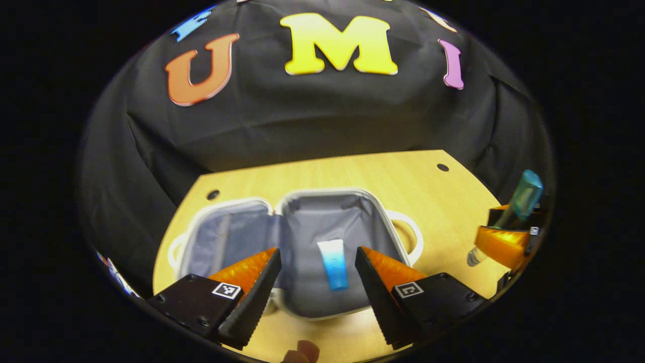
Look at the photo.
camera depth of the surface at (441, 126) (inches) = 19
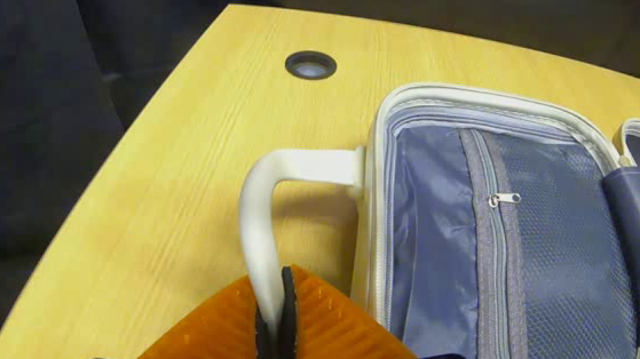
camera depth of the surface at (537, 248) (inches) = 7
